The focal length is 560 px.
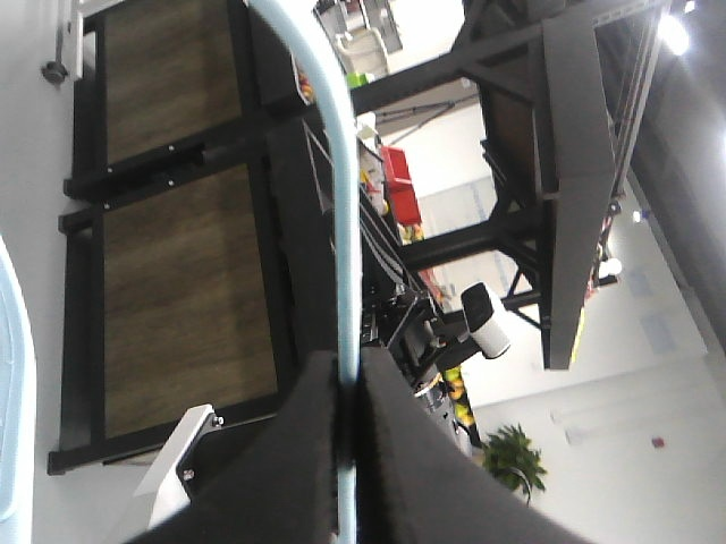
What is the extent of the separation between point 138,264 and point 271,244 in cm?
36.9

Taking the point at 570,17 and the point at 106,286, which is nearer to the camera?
the point at 570,17

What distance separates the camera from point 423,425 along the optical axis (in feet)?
0.280

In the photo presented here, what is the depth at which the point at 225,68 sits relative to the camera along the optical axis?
1.570m

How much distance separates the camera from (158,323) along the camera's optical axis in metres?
1.317

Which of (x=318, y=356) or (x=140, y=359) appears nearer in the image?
(x=318, y=356)

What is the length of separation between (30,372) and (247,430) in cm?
15.0

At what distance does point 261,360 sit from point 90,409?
527 millimetres

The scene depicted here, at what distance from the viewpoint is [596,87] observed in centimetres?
110.0

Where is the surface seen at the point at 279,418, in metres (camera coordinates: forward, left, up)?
(0.087, 0.011, -0.026)

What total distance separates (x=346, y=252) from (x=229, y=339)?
3.925 ft

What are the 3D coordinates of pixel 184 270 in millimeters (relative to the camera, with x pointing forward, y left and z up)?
(1347, 396, -45)

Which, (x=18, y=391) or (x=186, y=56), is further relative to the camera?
(x=186, y=56)

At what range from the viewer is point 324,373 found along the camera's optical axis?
0.102m

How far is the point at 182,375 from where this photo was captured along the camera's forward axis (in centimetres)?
124.9

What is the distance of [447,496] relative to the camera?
0.067 metres

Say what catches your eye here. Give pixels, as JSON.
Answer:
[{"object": "thin light-blue hoop handle", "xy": [342, 170]}]

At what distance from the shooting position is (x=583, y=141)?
3.541 feet
